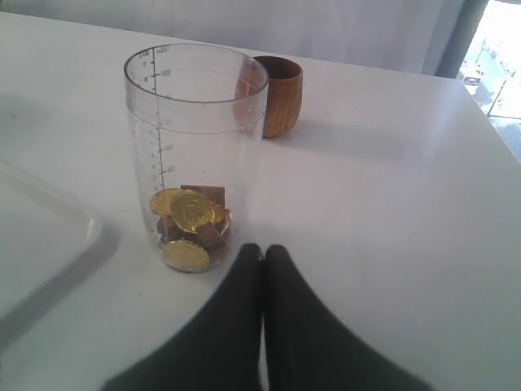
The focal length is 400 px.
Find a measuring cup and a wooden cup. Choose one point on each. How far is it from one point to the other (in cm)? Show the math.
Measuring cup: pixel (220, 126), depth ≈ 22.7 cm
Wooden cup: pixel (286, 75), depth ≈ 46.5 cm
Gap in the image plane ≈ 10.5 cm
Depth gap = 46.5 - 22.7 = 23.8 cm
Straight-line distance = sqrt(gap in the image plane^2 + depth gap^2) = sqrt(10.5^2 + 23.8^2) = 26.0 cm
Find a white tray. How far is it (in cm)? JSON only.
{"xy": [47, 230], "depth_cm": 33.5}
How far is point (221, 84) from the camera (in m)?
0.288
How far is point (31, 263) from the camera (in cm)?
30.7
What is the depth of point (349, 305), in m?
0.309
